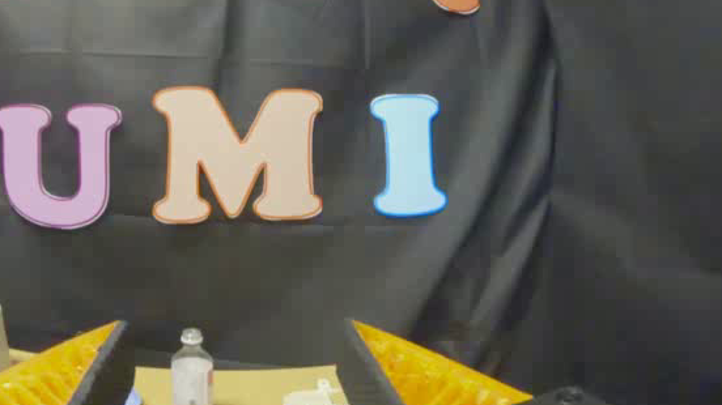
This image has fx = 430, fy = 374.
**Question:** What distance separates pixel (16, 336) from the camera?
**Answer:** 68.6 cm

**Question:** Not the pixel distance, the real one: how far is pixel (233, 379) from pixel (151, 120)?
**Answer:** 62.2 cm

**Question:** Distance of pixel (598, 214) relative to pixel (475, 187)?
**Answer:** 37.5 cm

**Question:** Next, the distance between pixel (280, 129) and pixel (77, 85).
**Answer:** 46.0 cm

